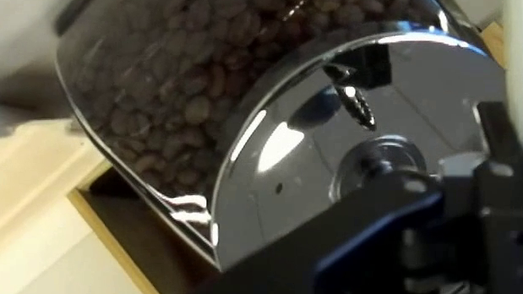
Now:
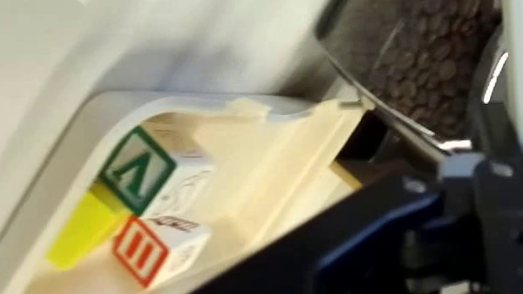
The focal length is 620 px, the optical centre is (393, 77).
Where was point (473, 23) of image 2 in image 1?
[245, 55]
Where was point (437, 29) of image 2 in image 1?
[194, 53]
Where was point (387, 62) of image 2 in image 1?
[118, 83]
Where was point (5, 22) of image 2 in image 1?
out of view
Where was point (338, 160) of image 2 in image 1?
[91, 197]
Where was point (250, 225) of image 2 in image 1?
out of view
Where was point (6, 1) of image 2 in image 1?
out of view
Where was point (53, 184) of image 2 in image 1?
out of view
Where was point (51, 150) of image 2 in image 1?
out of view
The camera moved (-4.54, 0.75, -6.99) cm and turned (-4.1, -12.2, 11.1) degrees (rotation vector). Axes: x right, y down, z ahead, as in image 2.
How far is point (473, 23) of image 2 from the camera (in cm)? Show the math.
Same point in image 1: (245, 55)
Lens distortion: small
Without the rotation = (245, 55) rotated by (4.1, 12.2, -11.1) degrees = (373, 27)
Shift in x = 373 - 473 = -100 px
Pixels from centre = 373 - 393 = -20 px
Depth = (focal length × move right - pixels from centre × move ahead) / shift = (620 × (-4.54) - (-20) × (-6.99)) / (-100) = (-2814.8 - 139.8) / (-100) = -2954.6 / (-100) = 29.5 cm
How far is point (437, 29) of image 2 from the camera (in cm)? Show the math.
Same point in image 1: (194, 53)
Lens distortion: small
Without the rotation = (194, 53) rotated by (4.1, 12.2, -11.1) degrees = (326, 35)
Shift in x = 326 - 437 = -111 px
Pixels from centre = 326 - 393 = -67 px
Depth = (focal length × move right - pixels from centre × move ahead) / shift = (620 × (-4.54) - (-67) × (-6.99)) / (-111) = (-2814.8 - 468.33) / (-111) = -3283.13 / (-111) = 29.6 cm
